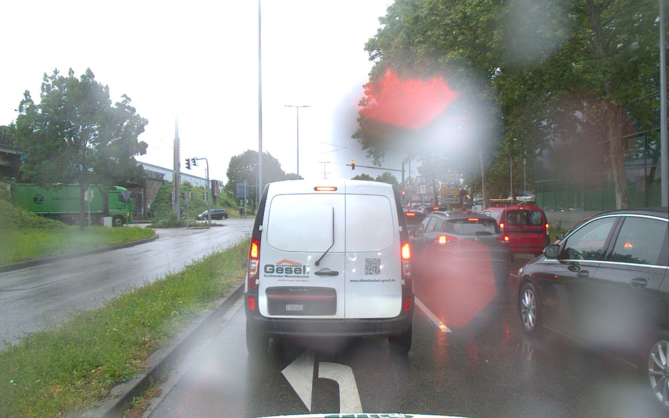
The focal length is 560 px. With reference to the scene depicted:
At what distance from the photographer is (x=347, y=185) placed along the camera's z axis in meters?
5.56

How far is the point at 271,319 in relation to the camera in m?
5.42

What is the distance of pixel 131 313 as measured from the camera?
274 inches

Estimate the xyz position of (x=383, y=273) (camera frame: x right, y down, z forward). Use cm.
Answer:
(42, 63, 545)

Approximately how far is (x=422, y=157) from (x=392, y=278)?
1688 inches

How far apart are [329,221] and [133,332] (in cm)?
242

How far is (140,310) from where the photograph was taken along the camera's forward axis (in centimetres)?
706

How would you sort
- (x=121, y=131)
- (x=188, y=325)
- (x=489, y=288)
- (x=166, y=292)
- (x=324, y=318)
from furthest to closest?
(x=121, y=131), (x=489, y=288), (x=166, y=292), (x=188, y=325), (x=324, y=318)

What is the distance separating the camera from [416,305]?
546cm

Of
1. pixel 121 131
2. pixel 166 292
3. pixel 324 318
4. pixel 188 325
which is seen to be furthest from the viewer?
pixel 121 131

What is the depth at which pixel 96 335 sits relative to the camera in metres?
5.71

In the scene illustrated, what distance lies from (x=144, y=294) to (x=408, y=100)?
25.1m

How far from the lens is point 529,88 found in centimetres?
2108

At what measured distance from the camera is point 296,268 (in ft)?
18.0

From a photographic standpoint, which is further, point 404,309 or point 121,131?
point 121,131

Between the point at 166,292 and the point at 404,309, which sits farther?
the point at 166,292

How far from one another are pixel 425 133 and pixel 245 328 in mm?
30588

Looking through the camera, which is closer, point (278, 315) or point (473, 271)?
point (278, 315)

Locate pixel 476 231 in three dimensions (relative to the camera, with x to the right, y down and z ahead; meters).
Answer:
(2.78, 0.50, 11.43)

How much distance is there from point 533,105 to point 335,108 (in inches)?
776

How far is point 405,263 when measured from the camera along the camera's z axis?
217 inches

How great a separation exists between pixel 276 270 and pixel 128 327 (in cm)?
180

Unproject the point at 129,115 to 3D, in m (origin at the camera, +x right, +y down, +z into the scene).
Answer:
(-11.86, -4.83, 31.75)
